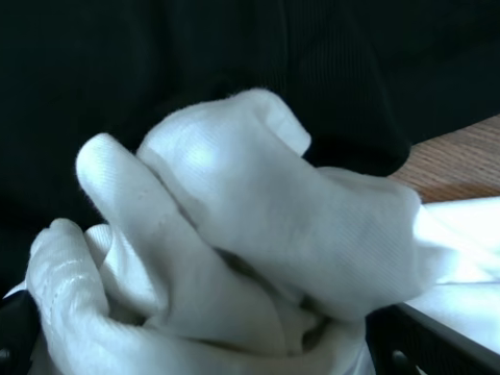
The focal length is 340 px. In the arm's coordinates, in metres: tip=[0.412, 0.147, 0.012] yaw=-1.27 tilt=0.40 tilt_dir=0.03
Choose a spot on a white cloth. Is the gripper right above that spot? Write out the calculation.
White cloth: at (255, 246)
Going straight down, the gripper lands at: (200, 308)
Gap right in the picture ≈ 0.011 m
Gap up in the picture ≈ 0.021 m
Picture right, in the arm's axes = (cos(yaw), sin(yaw)) = (cos(-1.27), sin(-1.27)) = (0.296, -0.955)
Picture up, in the arm's axes = (-sin(yaw), cos(yaw)) = (0.955, 0.296)
Move = gap right * picture right + gap up * picture up = 0.011 * (0.296, -0.955) + 0.021 * (0.955, 0.296) = (0.023, -0.004) m
Goal = tip + move = (0.412, 0.147) + (0.023, -0.004) = (0.435, 0.143) m
Length of the move = sqrt(0.023^2 + (-0.004)^2) = 0.023 m
Lined up (within 0.02 m)? 0.023 >= 0.02, so no
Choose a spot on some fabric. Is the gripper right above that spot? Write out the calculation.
Fabric: at (7, 78)
Going straight down, the gripper lands at: (200, 308)
Gap right in the picture ≈ -0.058 m
Gap up in the picture ≈ 0.065 m
Picture right, in the arm's axes = (cos(yaw), sin(yaw)) = (cos(-1.27), sin(-1.27)) = (0.296, -0.955)
Picture up, in the arm's axes = (-sin(yaw), cos(yaw)) = (0.955, 0.296)
Move = gap right * picture right + gap up * picture up = -0.058 * (0.296, -0.955) + 0.065 * (0.955, 0.296) = (0.045, 0.075) m
Goal = tip + move = (0.412, 0.147) + (0.045, 0.075) = (0.457, 0.222) m
Length of the move = sqrt(0.045^2 + 0.075^2) = 0.087 m
Lined up (within 0.02 m)? 0.087 >= 0.02, so no
